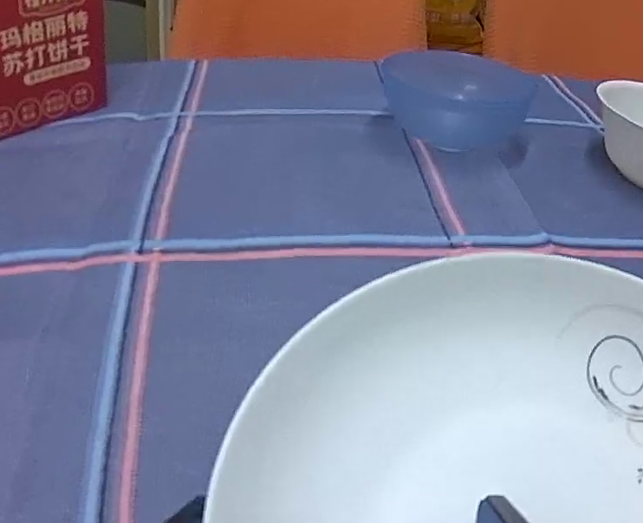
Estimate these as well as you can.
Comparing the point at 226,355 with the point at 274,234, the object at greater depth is the point at 274,234.
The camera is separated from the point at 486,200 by 34.3cm.
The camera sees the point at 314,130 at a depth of 40.4cm.
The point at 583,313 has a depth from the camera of 17.7cm.
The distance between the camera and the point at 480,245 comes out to 30.7cm.
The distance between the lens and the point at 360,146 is 38.8cm.
